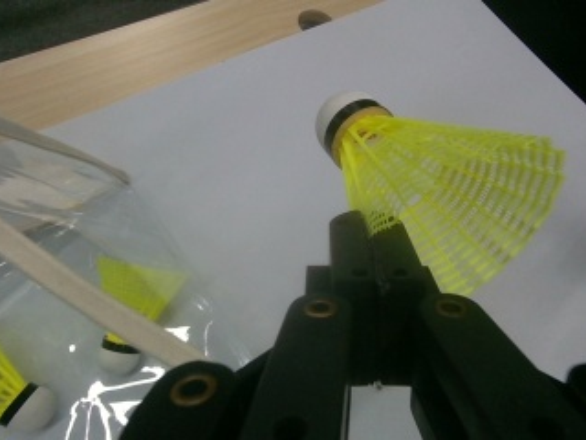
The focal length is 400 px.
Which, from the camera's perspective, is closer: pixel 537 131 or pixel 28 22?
pixel 537 131

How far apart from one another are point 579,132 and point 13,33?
141.7cm

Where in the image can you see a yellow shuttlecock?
[447,197]

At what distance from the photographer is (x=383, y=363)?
0.263ft

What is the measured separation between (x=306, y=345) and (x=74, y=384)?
28.7 centimetres

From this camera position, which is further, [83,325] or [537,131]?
[537,131]

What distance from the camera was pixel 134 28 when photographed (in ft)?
1.459

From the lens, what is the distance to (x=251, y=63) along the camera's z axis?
16.86 inches

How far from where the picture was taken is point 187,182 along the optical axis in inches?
14.26

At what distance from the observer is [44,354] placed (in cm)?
29.1

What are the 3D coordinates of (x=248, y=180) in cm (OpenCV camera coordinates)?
(-4.1, -3.7, 37.4)

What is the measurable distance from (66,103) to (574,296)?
21.44 inches

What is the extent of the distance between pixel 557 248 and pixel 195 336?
1.256 ft

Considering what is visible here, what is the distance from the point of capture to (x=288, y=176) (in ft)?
1.260

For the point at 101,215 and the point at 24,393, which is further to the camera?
the point at 101,215

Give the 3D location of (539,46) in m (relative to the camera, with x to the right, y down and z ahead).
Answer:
(0.392, -0.276, 0.597)

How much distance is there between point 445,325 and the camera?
0.065 m

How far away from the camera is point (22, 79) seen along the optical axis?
394mm

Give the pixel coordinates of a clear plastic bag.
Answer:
(37,275)
